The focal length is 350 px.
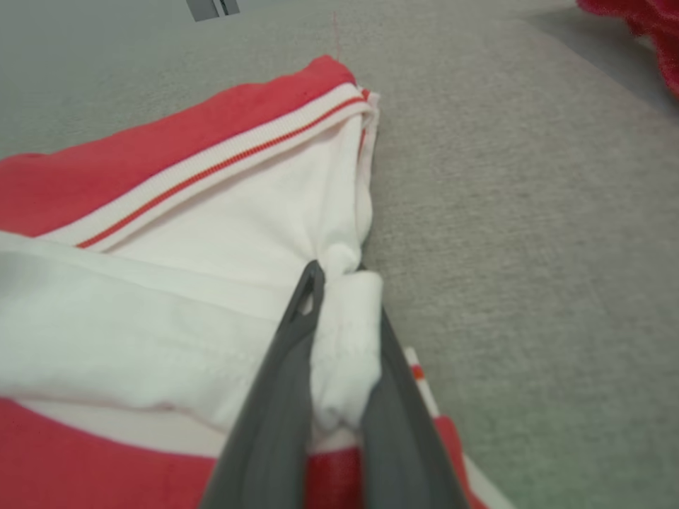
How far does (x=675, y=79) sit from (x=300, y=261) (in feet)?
0.484

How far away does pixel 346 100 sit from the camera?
12.9 centimetres

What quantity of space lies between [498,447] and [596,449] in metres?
0.020

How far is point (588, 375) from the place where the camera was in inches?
3.12

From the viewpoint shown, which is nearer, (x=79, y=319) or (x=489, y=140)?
(x=79, y=319)

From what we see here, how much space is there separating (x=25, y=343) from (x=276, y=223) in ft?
0.258

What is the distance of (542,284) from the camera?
0.301ft

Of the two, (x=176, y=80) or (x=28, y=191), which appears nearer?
(x=28, y=191)

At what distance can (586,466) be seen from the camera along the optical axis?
0.232 feet

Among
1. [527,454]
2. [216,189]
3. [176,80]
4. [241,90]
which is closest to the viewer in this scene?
[527,454]

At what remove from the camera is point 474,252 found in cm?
9.9

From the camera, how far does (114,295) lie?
0.328 feet

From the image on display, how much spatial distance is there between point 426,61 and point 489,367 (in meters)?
0.140

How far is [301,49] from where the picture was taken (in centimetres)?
18.6

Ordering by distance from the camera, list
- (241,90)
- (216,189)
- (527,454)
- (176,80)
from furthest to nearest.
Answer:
(176,80), (241,90), (216,189), (527,454)

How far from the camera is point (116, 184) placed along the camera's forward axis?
128mm

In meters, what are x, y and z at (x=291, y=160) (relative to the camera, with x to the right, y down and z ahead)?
(-0.017, -0.034, 0.123)

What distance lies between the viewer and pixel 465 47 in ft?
0.531

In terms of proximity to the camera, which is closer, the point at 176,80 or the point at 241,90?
the point at 241,90

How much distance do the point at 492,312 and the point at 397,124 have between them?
0.082 metres

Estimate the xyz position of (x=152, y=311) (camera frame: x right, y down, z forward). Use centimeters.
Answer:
(-5.2, 1.6, 9.6)

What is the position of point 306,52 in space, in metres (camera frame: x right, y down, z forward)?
(-0.018, -0.108, 0.183)
